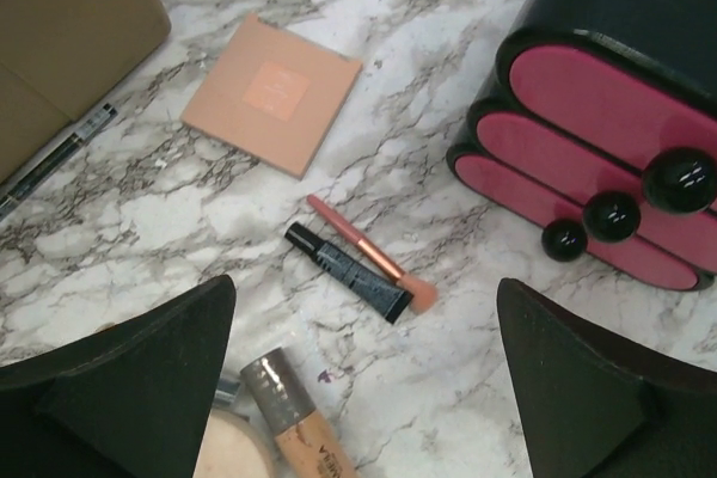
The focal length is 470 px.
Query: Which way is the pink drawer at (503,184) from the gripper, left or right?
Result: right
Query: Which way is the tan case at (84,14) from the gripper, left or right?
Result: left
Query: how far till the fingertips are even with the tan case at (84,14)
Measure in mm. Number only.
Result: 204
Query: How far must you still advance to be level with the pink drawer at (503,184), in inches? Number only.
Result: 5.8
